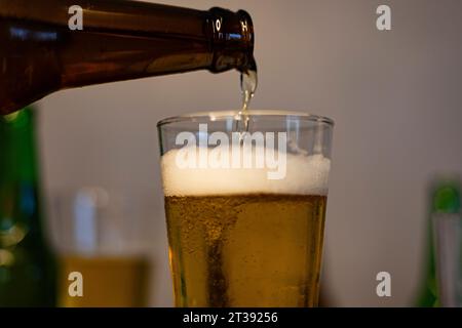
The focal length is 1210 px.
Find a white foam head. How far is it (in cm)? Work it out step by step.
Location: (245, 178)
Edges: (163, 178), (328, 176)
Apparent size = √((328 − 163)² + (178 − 176)²) = 165 px
Actual size ≈ 7.5 cm
Distance = focal length × actual size / apparent size = 1210 × 7.5 / 165 = 55.0 cm
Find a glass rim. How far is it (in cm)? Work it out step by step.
Location: (239, 112)
Edges: (157, 122), (332, 120)
Apparent size = √((332 − 157)² + (122 − 120)²) = 175 px
Actual size ≈ 7.9 cm
Distance = focal length × actual size / apparent size = 1210 × 7.9 / 175 = 54.6 cm
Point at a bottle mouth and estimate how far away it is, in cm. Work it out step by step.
Location: (232, 40)
Edges: (228, 10), (236, 69)
Apparent size = √((236 − 228)² + (69 − 10)²) = 60 px
Actual size ≈ 2.9 cm
Distance = focal length × actual size / apparent size = 1210 × 2.9 / 60 = 58.5 cm
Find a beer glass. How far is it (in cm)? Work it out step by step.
Location: (246, 206)
Edges: (244, 304), (248, 112)
Apparent size = √((248 − 244)² + (304 − 112)²) = 192 px
Actual size ≈ 8.7 cm
Distance = focal length × actual size / apparent size = 1210 × 8.7 / 192 = 54.8 cm
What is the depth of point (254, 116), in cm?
54.5
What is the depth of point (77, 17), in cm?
59.4
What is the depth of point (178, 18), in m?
0.60
